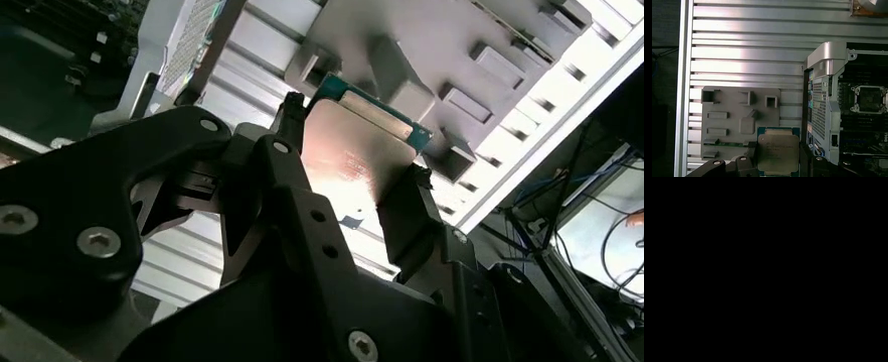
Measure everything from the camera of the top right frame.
The range offset of the spot at pixel (856, 130) beyond the cpu at pixel (778, 152) is 24.1 centimetres.
The actual distance between the cpu at pixel (778, 152) and the spot at pixel (664, 101) is close to 146.7 centimetres.
The vector from the spot at pixel (682, 111) to the spot at pixel (786, 85) has a length of 31.2 centimetres.
The distance from the camera to the tray at pixel (725, 111) is 41.2 centimetres.
From the look of it, the spot at pixel (664, 101) is 127.8 centimetres from the camera.
